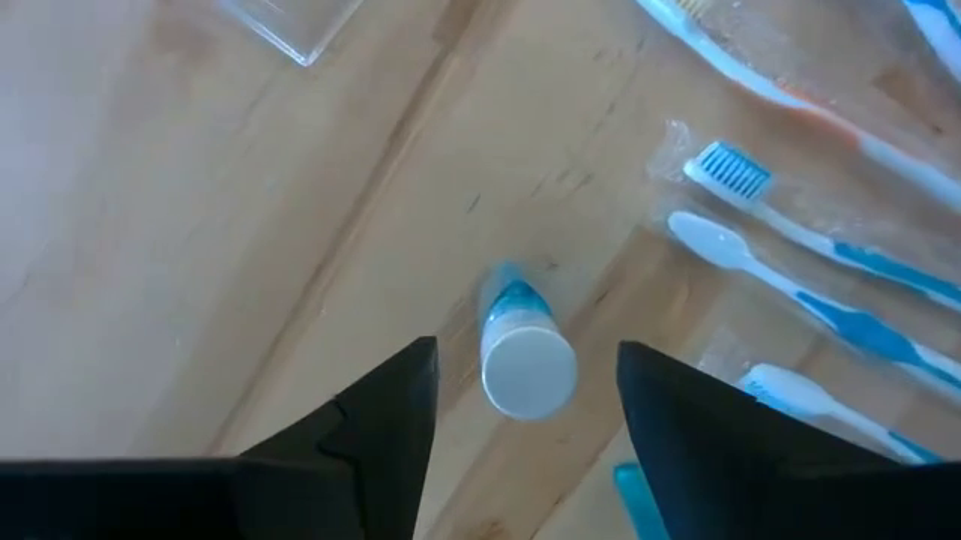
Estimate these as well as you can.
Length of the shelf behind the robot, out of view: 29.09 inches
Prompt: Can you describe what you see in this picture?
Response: Two dark gripper fingers are on either side of a small white-capped tube with blue on it, on a wooden surface with several toothbrushes to the right and the corner of a clear plastic item at the top.

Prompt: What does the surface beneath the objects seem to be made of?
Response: Wood

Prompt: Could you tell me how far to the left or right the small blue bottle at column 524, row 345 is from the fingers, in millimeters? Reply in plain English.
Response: The left/right displacement of the small blue bottle at column 524, row 345 relative to the tool tip is 1 millimetre left.

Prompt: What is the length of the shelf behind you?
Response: The shelf behind me is 29.09 inches long.

